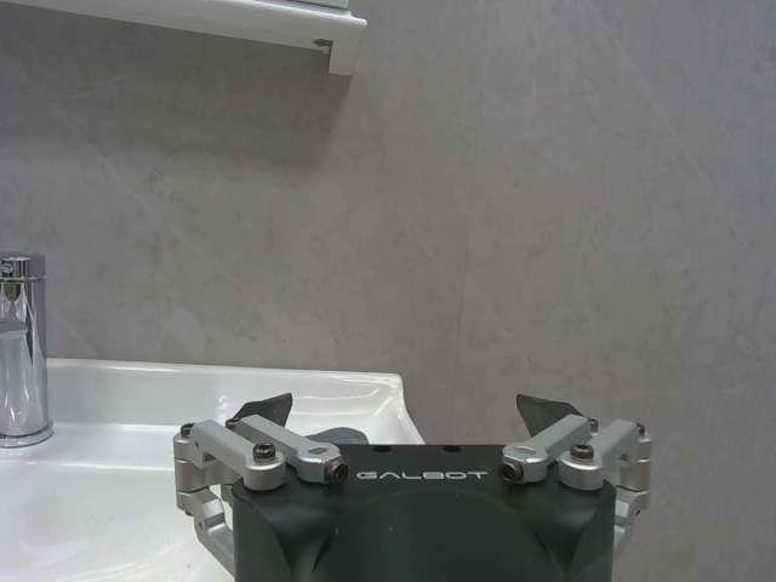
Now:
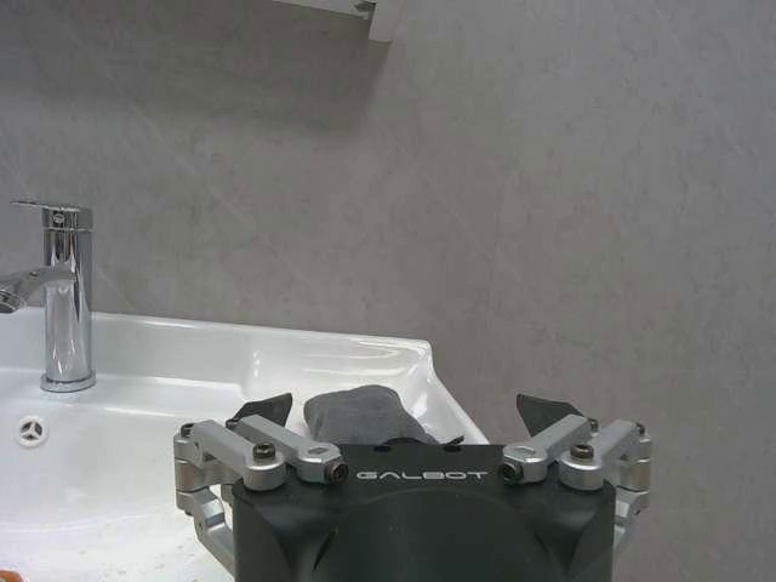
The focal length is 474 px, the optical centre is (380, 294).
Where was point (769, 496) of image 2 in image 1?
[746, 514]
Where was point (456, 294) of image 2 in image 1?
[426, 325]
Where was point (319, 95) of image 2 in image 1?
[280, 130]
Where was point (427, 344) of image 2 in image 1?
[398, 378]
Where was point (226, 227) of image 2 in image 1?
[188, 266]
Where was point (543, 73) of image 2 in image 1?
[506, 102]
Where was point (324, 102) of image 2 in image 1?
[286, 137]
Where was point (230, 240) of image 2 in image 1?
[194, 279]
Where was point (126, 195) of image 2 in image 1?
[84, 237]
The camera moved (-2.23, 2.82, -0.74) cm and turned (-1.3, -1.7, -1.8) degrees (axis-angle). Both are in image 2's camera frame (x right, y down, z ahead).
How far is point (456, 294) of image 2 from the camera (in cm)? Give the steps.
Match in image 1: (426, 325)
Lens distortion: small
Corrected for the turn = (426, 325) rotated by (1.3, 1.7, 1.8) degrees = (439, 316)
Parallax in y = 316 - 294 = 22 px
Pixels from centre = 316 - 294 = 22 px
Depth = (focal length × move down - pixels from centre × move ahead) / parallax = (474 × 2.82 - 22 × (-0.74)) / 22 = (1336.68 - (-16.28)) / 22 = 1352.96 / 22 = 61.5 cm
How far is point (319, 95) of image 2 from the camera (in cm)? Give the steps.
Match in image 1: (280, 130)
Lens distortion: small
Corrected for the turn = (280, 130) rotated by (1.3, 1.7, 1.8) degrees = (299, 116)
Parallax in y = 116 - 95 = 21 px
Pixels from centre = 116 - 294 = -178 px
Depth = (focal length × move down - pixels from centre × move ahead) / parallax = (474 × 2.82 - (-178) × (-0.74)) / 21 = (1336.68 - 131.72) / 21 = 1204.96 / 21 = 57.4 cm
